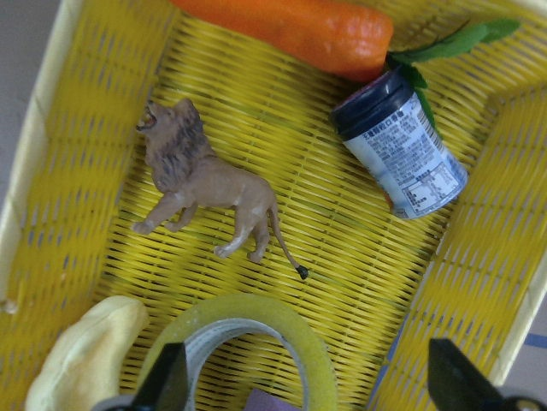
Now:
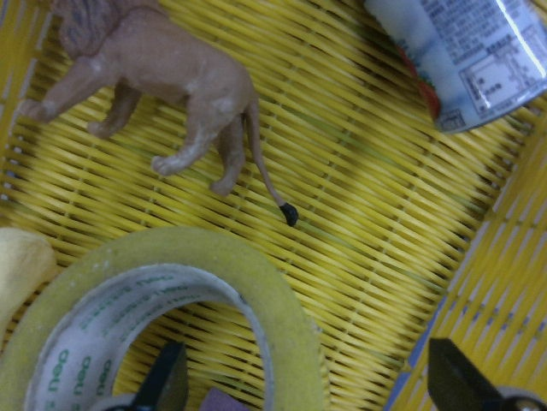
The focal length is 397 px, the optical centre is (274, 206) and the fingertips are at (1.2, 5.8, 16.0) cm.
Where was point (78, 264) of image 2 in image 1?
[176, 321]
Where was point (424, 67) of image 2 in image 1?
[381, 182]
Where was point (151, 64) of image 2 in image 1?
[213, 193]
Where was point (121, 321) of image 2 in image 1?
[200, 352]
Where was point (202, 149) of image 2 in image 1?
[244, 238]
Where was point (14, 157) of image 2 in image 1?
[112, 247]
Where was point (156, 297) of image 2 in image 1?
[221, 335]
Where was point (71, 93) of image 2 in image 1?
[163, 215]
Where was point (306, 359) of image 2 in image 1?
[325, 372]
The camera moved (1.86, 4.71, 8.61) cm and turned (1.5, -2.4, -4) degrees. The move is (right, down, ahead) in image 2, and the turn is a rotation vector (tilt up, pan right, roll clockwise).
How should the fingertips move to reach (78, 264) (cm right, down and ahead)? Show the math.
Match in image 1: (176, 321)
Lens distortion: small
Without the rotation = (176, 321) rotated by (-1.5, 2.4, 4) degrees = (185, 325)
Shift in x = 185 - 78 = 107 px
Pixels from centre = 185 - 274 = -89 px
Depth = (focal length * move right - pixels from centre * move ahead) / shift = (397 * 1.86 - (-89) * 8.61) / 107 = (738.42 - (-766.29)) / 107 = 1504.71 / 107 = 14.1 cm
Right of the camera = (x - centre x) * depth / focal length = (78 - 274) * 14.1 / 397 = -7.0 cm
Down from the camera = (y - centre y) * depth / focal length = (264 - 206) * 14.1 / 397 = 2.1 cm
Offset = (right, down, depth) - fingertips = (-7.0, 2.1, 14.1) - (1.2, 5.8, 16.0) = (-8.2, -3.7, -1.9) cm
If I closed now, would that point be between the fingertips? no
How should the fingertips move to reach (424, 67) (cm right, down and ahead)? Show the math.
Match in image 1: (381, 182)
Lens distortion: small
Without the rotation = (381, 182) rotated by (-1.5, 2.4, 4) degrees = (400, 200)
Shift in y = 200 - 67 = 133 px
Pixels from centre = 200 - 206 = -6 px
Depth = (focal length * move down - pixels from centre * move ahead) / shift = (397 * 4.71 - (-6) * 8.61) / 133 = (1869.87 - (-51.66)) / 133 = 1921.53 / 133 = 14.4 cm
Right of the camera = (x - centre x) * depth / focal length = (424 - 274) * 14.4 / 397 = 5.4 cm
Down from the camera = (y - centre y) * depth / focal length = (67 - 206) * 14.4 / 397 = -5.0 cm
Offset = (right, down, depth) - fingertips = (5.4, -5.0, 14.4) - (1.2, 5.8, 16.0) = (4.2, -10.8, -1.6) cm
If I closed now, would that point be between the fingertips? no
